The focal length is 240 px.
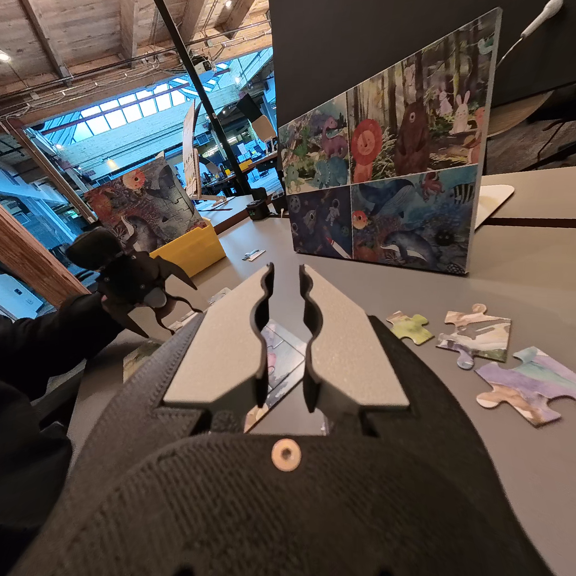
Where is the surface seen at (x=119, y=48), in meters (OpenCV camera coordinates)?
(-3.139, -4.458, 4.503)

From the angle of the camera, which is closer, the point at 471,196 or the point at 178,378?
the point at 178,378

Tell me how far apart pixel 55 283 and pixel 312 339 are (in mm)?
2142

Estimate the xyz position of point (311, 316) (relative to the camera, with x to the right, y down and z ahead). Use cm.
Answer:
(1.0, 1.2, 10.4)

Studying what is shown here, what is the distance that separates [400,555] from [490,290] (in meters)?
0.27

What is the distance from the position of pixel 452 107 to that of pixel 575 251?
0.18 m

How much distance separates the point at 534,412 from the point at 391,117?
0.30 meters

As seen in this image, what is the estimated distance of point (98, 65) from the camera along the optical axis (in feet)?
14.49

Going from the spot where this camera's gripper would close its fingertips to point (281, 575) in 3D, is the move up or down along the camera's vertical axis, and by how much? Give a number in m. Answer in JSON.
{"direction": "down", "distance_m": 0.058}

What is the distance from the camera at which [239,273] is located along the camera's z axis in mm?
528

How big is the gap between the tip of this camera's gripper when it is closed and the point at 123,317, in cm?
25.9

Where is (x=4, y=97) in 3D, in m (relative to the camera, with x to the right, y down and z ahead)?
(-4.500, -3.020, 3.833)

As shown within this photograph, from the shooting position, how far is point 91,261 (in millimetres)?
244

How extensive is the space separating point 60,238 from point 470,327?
21.862ft

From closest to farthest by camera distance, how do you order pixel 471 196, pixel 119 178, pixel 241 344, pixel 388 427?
1. pixel 388 427
2. pixel 241 344
3. pixel 471 196
4. pixel 119 178

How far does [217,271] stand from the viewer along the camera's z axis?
1.926 ft

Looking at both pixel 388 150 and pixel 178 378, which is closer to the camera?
pixel 178 378

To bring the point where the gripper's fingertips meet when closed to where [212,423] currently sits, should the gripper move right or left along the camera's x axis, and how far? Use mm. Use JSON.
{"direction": "left", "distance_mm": 19}

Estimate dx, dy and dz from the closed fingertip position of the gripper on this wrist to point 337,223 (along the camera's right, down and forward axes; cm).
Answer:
(7.9, -8.8, 23.0)

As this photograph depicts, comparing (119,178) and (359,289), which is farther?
(119,178)

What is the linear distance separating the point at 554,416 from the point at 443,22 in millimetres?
350

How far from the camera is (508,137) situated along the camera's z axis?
96.52 inches

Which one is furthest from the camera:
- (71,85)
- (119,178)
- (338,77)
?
(71,85)

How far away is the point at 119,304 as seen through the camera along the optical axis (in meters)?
0.30

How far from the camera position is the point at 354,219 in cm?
35.6

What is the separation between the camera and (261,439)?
52 mm

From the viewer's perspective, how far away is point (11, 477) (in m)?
0.23
